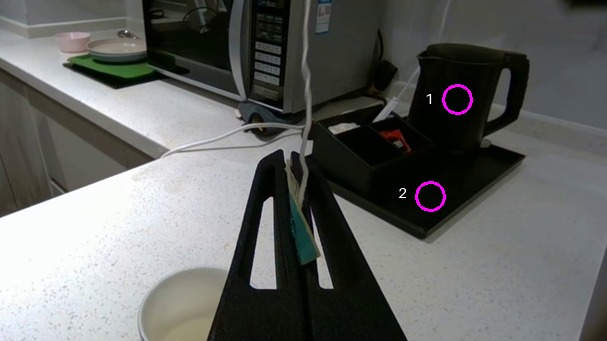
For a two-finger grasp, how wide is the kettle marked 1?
6.6 inches
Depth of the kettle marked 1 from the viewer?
24.2 inches
